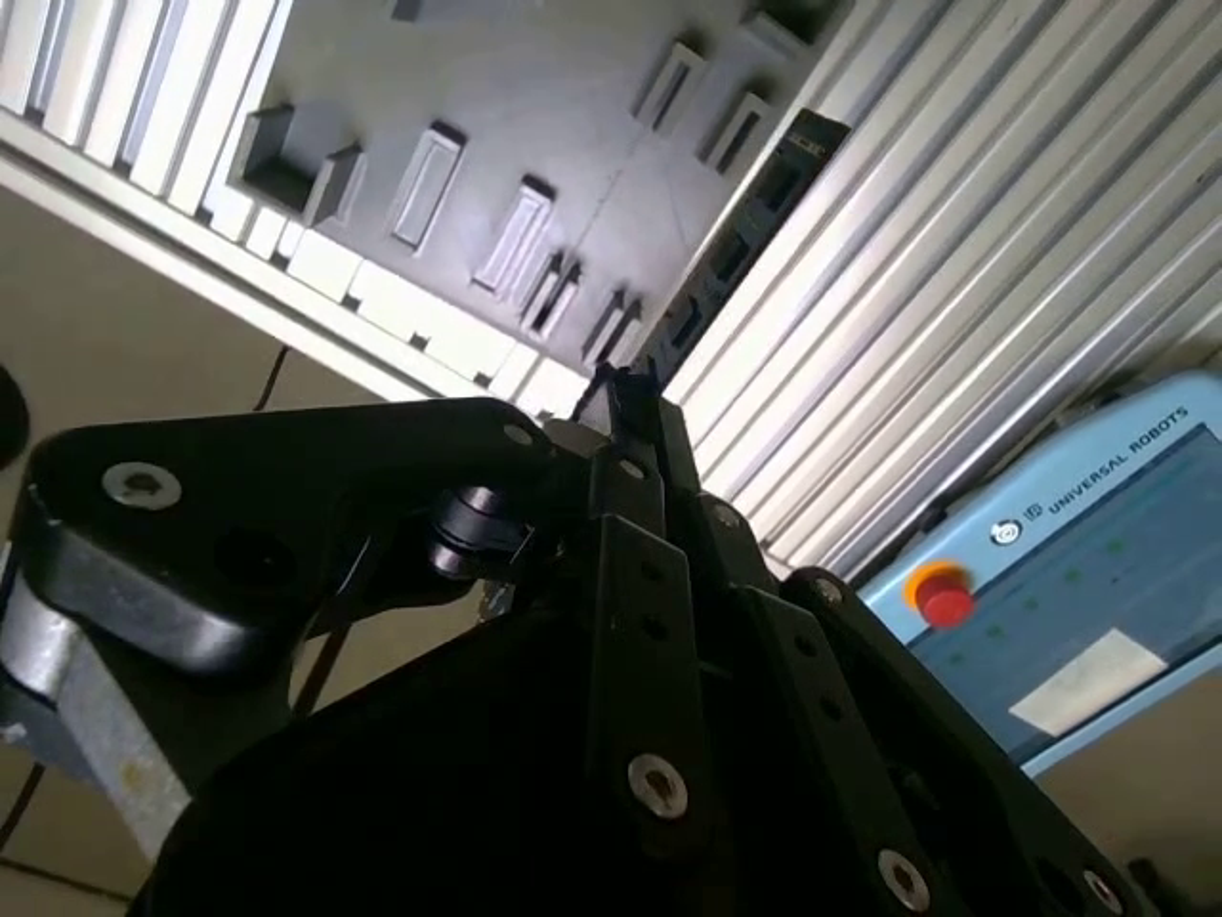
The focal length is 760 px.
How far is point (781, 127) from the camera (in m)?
0.35
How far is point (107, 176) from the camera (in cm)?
36.1
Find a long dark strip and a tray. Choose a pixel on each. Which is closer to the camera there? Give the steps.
Long dark strip: pixel (755, 222), depth ≈ 15.0 cm
Tray: pixel (554, 98), depth ≈ 33.7 cm
Comparison: 15.0 < 33.7
Closer to the camera: long dark strip
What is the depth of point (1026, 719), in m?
0.49
